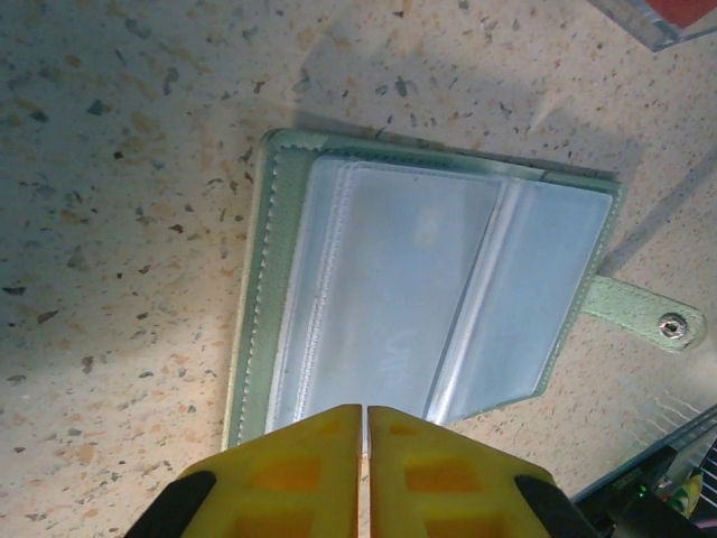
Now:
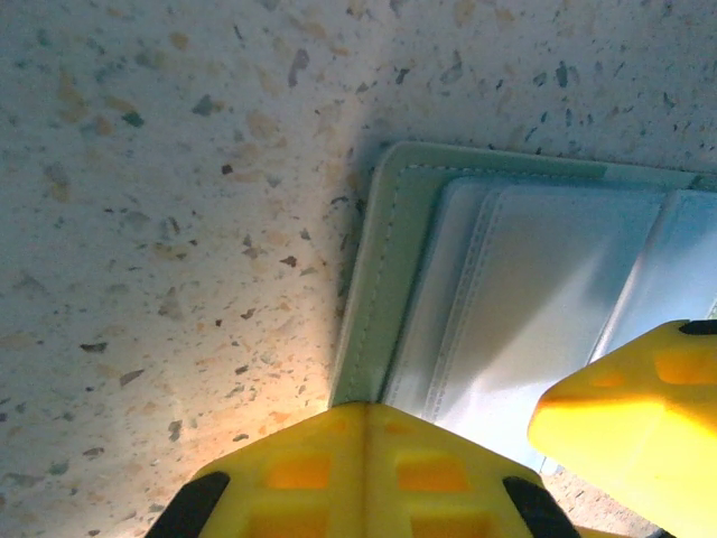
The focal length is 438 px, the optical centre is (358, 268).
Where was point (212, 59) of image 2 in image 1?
[100, 74]
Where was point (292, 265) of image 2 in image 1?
[180, 231]
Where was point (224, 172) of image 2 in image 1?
[116, 157]
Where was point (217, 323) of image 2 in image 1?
[118, 275]
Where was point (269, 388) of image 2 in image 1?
[168, 333]
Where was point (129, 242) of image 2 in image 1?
[41, 208]
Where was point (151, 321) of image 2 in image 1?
[62, 271]
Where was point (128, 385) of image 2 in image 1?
[45, 323]
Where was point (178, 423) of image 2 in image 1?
[90, 358]
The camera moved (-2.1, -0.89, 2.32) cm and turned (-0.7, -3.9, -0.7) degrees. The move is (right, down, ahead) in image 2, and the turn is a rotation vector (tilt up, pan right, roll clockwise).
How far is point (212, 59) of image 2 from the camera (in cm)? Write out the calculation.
In image 1: (100, 74)
Lens distortion: small
With the camera's turn undone = (100, 74) rotated by (0.7, 3.9, 0.7) degrees = (140, 72)
Disparity in x = 140 − 212 = -72 px
Pixels from centre = 140 − 358 = -218 px
Depth = (focal length × move right − pixels from centre × move ahead) ÷ disparity = (438 × (-2.1) − (-218) × 2.32) ÷ (-72) = (-919.8 − (-505.76)) ÷ (-72) = -414.04 ÷ (-72) = 5.8 cm
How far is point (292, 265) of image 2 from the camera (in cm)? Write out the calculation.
In image 1: (180, 231)
Lens distortion: small
With the camera's turn undone = (180, 231) rotated by (0.7, 3.9, 0.7) degrees = (214, 225)
Disparity in x = 214 − 292 = -78 px
Pixels from centre = 214 − 358 = -144 px
Depth = (focal length × move right − pixels from centre × move ahead) ÷ disparity = (438 × (-2.1) − (-144) × 2.32) ÷ (-78) = (-919.8 − (-334.08)) ÷ (-78) = -585.72 ÷ (-78) = 7.5 cm
